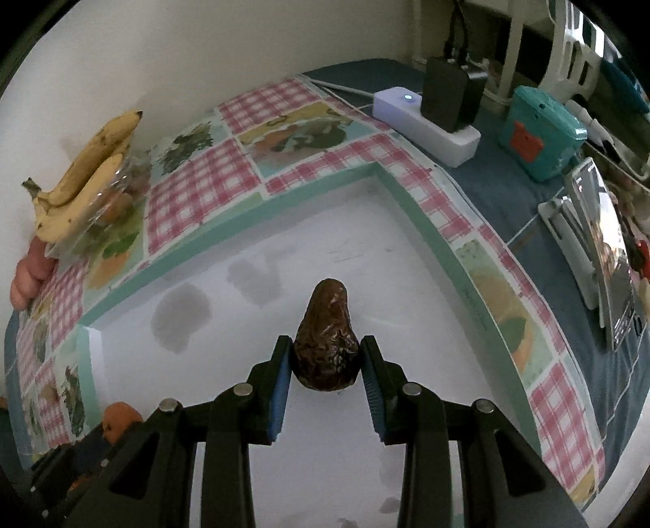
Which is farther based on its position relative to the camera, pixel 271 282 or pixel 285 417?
pixel 271 282

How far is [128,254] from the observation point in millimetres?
197

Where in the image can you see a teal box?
(542, 132)

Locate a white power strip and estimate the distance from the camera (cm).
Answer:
[428, 135], 18.9 cm

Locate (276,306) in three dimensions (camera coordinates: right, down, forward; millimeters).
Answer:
(-30, 18, 158)

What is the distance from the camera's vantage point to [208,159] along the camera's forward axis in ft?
0.783

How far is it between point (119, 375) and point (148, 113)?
362 millimetres

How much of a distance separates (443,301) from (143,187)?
0.343 m

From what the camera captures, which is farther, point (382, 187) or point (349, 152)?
point (349, 152)

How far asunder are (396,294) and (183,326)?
0.496 feet

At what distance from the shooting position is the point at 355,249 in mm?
167

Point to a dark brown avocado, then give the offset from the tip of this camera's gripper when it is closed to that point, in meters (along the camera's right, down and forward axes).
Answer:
(326, 343), offset (0.000, -0.008, -0.024)

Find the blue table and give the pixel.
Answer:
[536,221]

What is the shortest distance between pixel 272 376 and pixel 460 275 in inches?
4.36

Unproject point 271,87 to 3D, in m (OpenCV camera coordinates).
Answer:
(-0.081, -0.293, 0.293)

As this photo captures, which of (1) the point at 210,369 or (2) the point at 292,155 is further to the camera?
(2) the point at 292,155

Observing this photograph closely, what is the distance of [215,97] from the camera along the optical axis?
0.288 m

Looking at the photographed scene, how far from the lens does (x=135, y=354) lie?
15.6 centimetres

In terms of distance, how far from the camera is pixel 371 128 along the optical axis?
8.28 inches

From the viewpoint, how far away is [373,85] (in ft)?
0.891

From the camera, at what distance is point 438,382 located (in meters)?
0.128
